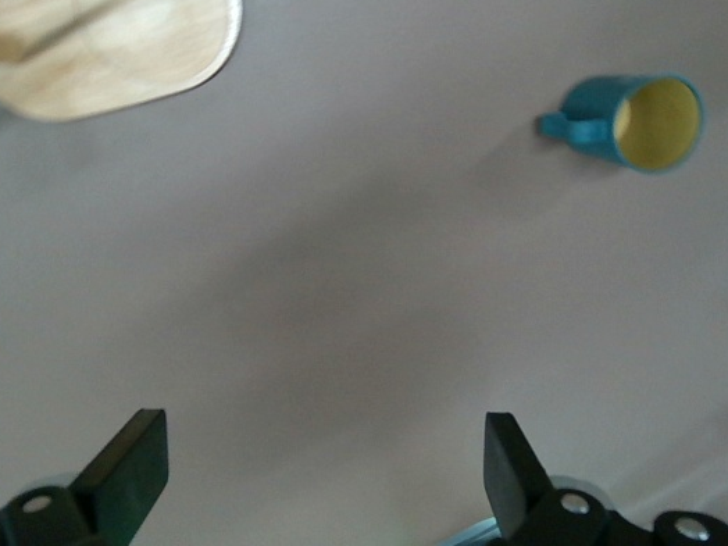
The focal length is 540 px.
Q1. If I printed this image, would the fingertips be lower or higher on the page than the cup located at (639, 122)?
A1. The fingertips are lower in the image.

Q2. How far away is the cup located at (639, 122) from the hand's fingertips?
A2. About 43.6 cm from the cup located at (639, 122).

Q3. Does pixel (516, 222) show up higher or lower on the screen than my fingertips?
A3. In the image, pixel (516, 222) appears higher than the fingertips.

